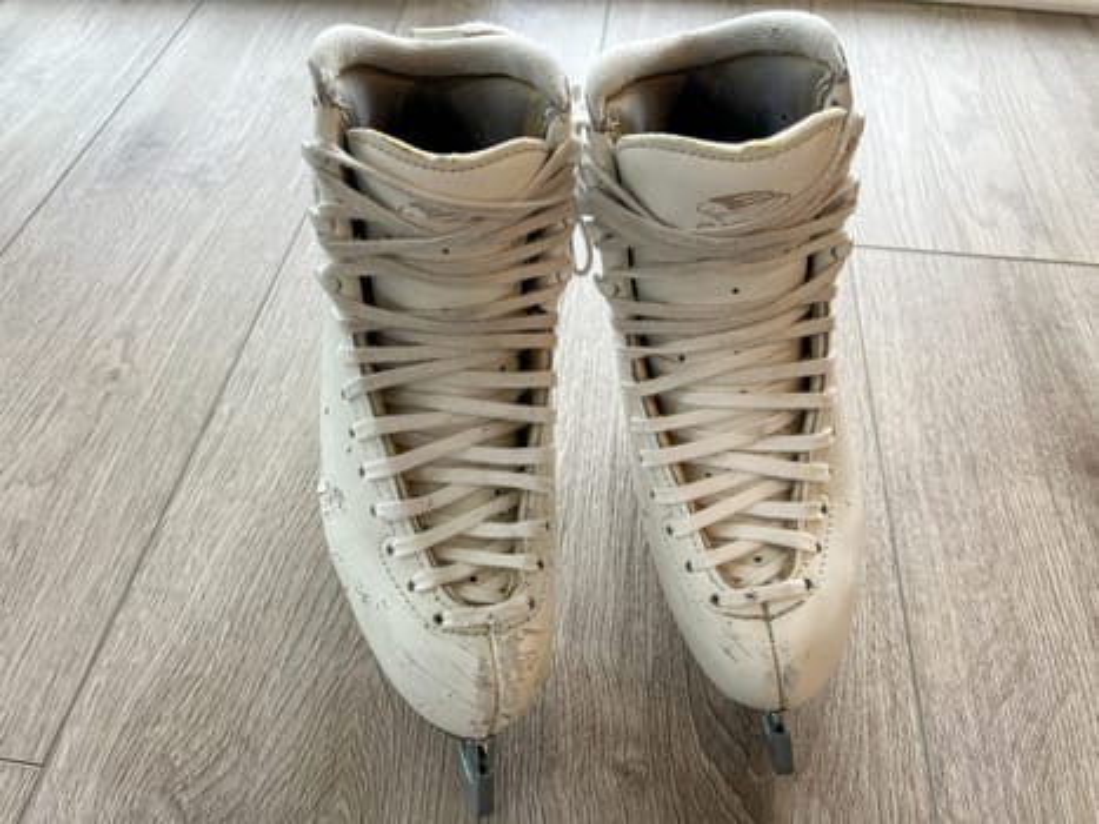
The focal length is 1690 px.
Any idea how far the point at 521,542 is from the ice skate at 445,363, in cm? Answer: Best guess: 6.8 cm.
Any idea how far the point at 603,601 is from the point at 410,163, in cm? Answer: Best guess: 19.1 cm.
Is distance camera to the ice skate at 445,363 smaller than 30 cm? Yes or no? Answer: no
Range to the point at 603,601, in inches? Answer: Maybe 25.4 in.
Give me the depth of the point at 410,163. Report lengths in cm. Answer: Estimated at 55.0 cm.
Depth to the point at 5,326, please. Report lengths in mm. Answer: The camera is 758 mm from the point at 5,326.
